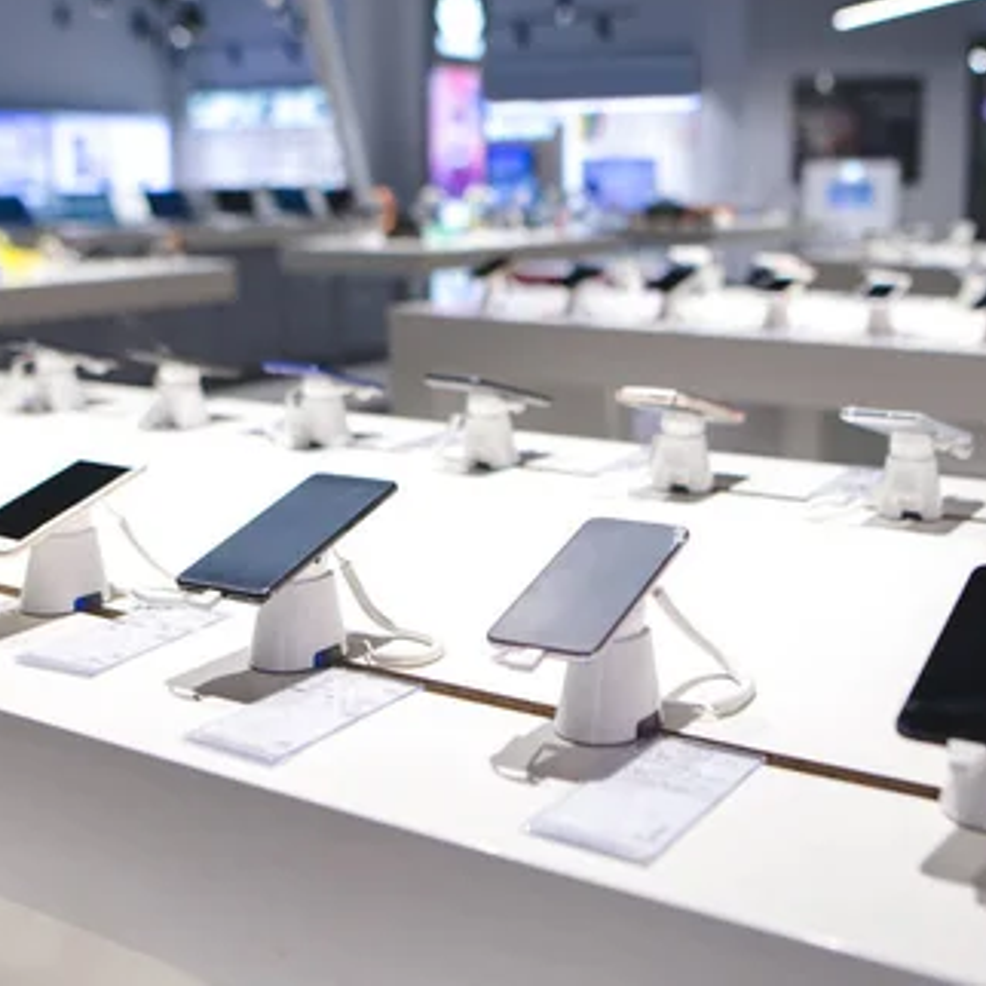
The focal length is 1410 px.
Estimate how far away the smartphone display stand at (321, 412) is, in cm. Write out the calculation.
Edge pixels: (317, 374), (317, 448)
Real size: about 12.9 cm
Apparent size = 448 - 374 = 74 px
Distance = focal length * real size / apparent size = 1410 * 12.9 / 74 = 245.8 cm
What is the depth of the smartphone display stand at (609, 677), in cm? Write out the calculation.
Edge pixels: (639, 604), (638, 739)
Real size: about 11.6 cm
Apparent size = sqrt((639 - 638)^2 + (739 - 604)^2) = 135 px
Distance = focal length * real size / apparent size = 1410 * 11.6 / 135 = 121.2 cm
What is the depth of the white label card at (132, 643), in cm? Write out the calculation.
Edge pixels: (16, 654), (222, 619)
Real size: about 22.1 cm
Apparent size = sqrt((222 - 16)^2 + (654 - 619)^2) = 209 px
Distance = focal length * real size / apparent size = 1410 * 22.1 / 209 = 149.1 cm
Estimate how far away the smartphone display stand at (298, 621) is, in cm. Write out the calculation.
Edge pixels: (311, 563), (311, 671)
Real size: about 10.8 cm
Apparent size = 671 - 563 = 108 px
Distance = focal length * real size / apparent size = 1410 * 10.8 / 108 = 141.0 cm
